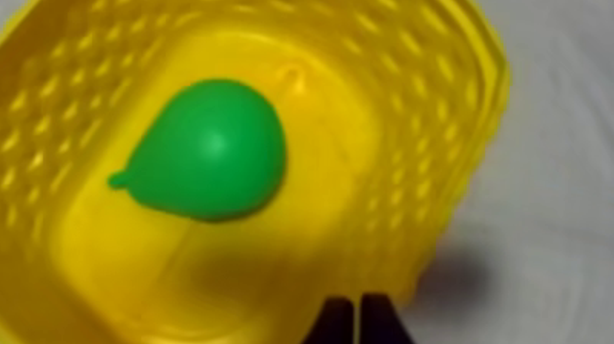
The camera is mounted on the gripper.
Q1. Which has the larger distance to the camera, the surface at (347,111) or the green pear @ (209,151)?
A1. surface at (347,111)

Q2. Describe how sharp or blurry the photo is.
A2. The photo is blurry, with soft edges throughout.

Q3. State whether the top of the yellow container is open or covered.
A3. Open

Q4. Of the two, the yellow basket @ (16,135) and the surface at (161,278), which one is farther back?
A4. surface at (161,278)

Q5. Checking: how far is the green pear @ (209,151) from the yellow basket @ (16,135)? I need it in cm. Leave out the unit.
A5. 8.7

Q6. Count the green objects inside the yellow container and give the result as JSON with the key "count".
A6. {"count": 1}

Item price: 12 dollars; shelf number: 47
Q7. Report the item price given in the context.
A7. 12 dollars

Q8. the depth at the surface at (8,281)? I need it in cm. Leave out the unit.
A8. 21.5

